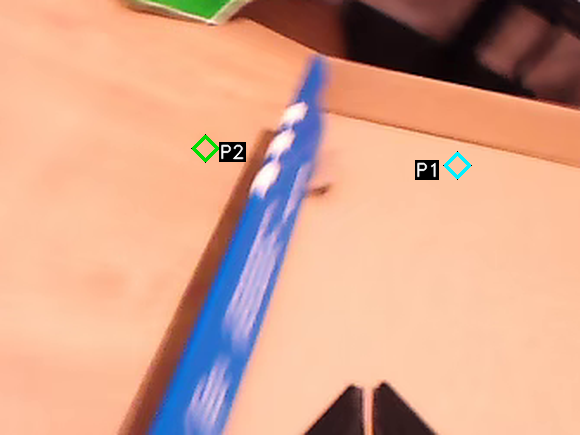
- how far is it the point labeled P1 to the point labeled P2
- About 0.131 m.
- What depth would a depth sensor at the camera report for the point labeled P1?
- The point labeled P1 sits about 0.395 m away.
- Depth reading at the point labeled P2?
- Somewhere near 0.414 m.
